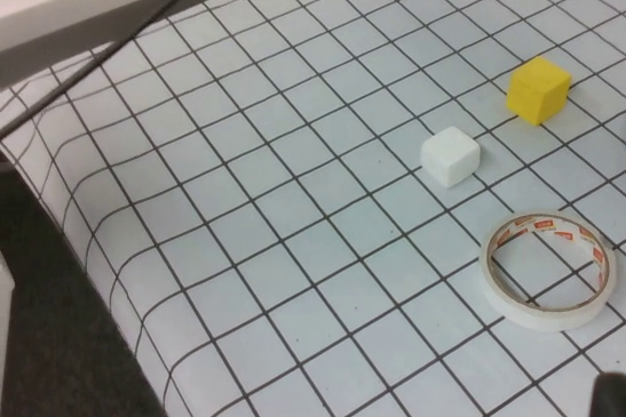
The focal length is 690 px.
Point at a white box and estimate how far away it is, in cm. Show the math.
Location: (451, 154)
Edges: (430, 175), (468, 137)
Apparent size = sqrt((468 - 430)^2 + (175 - 137)^2) = 54 px
Real size: about 4.1 cm
Distance from the camera = focal length * real size / apparent size = 690 * 4.1 / 54 = 52.4 cm
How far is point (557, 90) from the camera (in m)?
0.560
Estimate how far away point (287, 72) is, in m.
0.631
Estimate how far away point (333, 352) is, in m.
0.462
